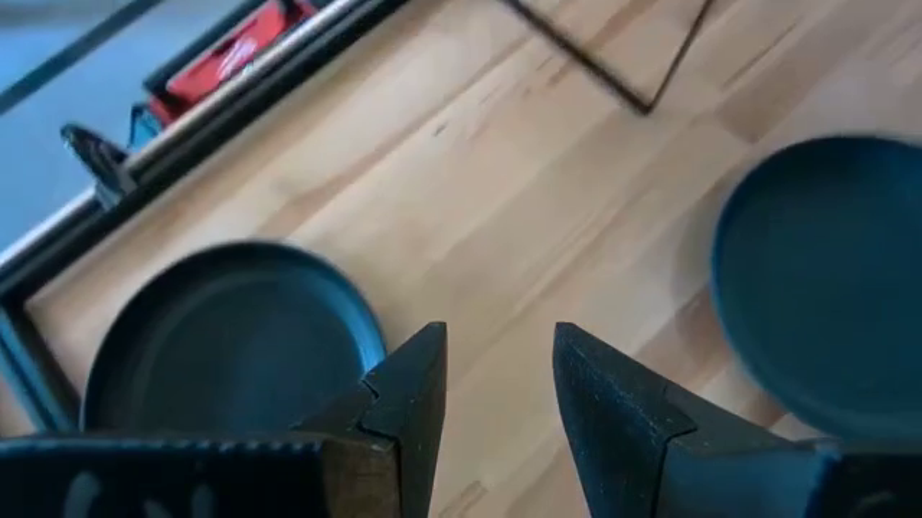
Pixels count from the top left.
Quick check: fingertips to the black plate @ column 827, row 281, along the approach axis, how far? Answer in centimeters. around 18.4 cm
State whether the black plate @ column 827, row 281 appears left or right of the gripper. right
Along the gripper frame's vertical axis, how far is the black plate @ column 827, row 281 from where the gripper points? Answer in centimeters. down 5.9 cm
